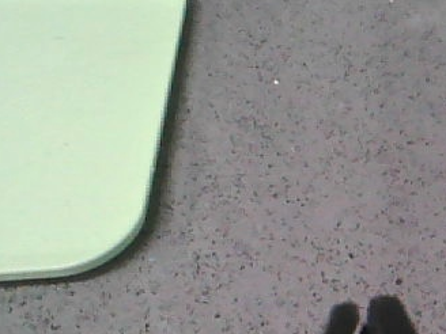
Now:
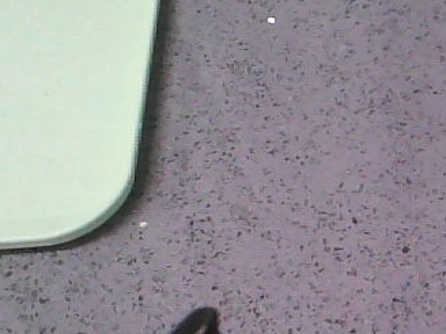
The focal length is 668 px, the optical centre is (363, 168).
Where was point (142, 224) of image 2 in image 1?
[151, 259]
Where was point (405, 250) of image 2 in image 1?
[399, 282]
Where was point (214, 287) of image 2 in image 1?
[217, 315]
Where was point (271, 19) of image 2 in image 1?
[276, 81]
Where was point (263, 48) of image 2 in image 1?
[268, 105]
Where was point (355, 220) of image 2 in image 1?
[352, 255]
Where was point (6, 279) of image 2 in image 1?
[20, 308]
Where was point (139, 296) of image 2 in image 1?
[146, 323]
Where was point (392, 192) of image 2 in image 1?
[386, 230]
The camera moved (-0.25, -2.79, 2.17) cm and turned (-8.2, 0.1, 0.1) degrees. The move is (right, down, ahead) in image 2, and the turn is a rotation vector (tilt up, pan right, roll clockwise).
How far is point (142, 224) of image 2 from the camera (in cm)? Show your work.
Same point in image 1: (151, 259)
Lens distortion: small
Corrected for the turn = (151, 259) rotated by (8.2, -0.1, -0.1) degrees = (152, 163)
Disparity in y = 163 - 224 = -61 px
Pixels from centre = 163 - 168 = -5 px
Depth = (focal length × move down - pixels from centre × move ahead) / disparity = (668 × (-2.79) - (-5) × 2.17) / (-61) = (-1863.72 - (-10.85)) / (-61) = -1852.87 / (-61) = 30.4 cm
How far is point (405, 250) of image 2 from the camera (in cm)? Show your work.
Same point in image 1: (399, 282)
Lens distortion: small
Corrected for the turn = (399, 282) rotated by (8.2, -0.1, -0.1) degrees = (397, 185)
Disparity in y = 185 - 250 = -65 px
Pixels from centre = 185 - 168 = 17 px
Depth = (focal length × move down - pixels from centre × move ahead) / disparity = (668 × (-2.79) - 17 × 2.17) / (-65) = (-1863.72 - 36.89) / (-65) = -1900.61 / (-65) = 29.2 cm
